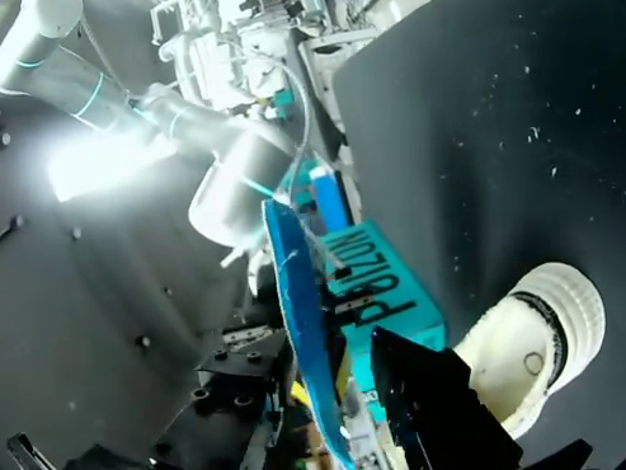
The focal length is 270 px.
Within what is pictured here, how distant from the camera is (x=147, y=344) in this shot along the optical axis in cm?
250.1

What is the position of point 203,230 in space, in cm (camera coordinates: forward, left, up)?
(34.9, 15.1, 0.6)

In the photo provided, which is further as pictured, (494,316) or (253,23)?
(253,23)

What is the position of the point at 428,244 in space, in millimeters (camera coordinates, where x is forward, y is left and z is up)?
(339, -156, -13)

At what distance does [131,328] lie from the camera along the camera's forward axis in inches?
91.88

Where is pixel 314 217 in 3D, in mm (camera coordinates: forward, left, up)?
(1870, -9, 119)

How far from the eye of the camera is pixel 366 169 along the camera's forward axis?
1.812ft

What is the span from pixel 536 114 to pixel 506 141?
0.036 m

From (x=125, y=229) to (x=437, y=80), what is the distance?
3.209 meters

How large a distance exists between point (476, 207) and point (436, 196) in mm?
77

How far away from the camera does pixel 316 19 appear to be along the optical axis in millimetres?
2432

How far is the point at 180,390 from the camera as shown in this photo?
2.644m

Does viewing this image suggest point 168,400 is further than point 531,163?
Yes

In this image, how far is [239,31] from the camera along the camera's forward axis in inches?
101.67

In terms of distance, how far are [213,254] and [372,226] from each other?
208.99 inches

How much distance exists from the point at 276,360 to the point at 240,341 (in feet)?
0.460

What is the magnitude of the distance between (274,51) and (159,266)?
437.6cm

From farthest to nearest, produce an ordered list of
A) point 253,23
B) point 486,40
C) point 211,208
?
point 253,23, point 211,208, point 486,40

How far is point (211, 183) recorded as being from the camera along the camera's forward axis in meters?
0.340

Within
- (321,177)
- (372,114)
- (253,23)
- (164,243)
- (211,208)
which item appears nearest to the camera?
(211,208)

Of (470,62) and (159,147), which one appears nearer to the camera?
(470,62)

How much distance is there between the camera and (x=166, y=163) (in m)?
4.387

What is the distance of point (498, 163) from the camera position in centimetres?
14.9
